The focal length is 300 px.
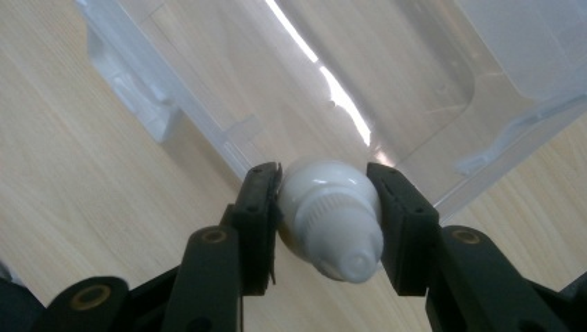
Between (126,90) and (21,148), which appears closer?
(126,90)

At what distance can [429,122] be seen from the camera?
0.814ft

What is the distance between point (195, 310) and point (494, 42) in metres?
0.29

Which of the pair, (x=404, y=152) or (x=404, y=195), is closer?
(x=404, y=195)

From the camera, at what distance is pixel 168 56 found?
0.23 m

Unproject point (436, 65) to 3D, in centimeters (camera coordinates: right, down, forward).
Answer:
(11.8, -8.3, 24.4)

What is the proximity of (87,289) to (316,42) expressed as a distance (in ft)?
0.74

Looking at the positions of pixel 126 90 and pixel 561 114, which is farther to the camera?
pixel 561 114

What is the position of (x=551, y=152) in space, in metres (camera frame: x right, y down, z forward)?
(0.225, -0.012, 0.258)

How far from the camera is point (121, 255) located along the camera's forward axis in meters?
0.24

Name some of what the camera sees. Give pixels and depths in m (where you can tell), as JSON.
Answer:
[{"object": "small white capped bottle", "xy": [332, 216], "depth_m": 0.073}, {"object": "box wall", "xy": [229, 132]}]

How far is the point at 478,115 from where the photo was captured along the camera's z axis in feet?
0.82

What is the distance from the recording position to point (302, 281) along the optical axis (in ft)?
0.84

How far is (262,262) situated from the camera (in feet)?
0.25

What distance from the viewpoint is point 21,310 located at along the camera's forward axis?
0.787ft

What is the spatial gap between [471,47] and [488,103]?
48mm

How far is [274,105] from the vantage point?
0.24 meters

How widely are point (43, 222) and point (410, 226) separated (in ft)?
0.93
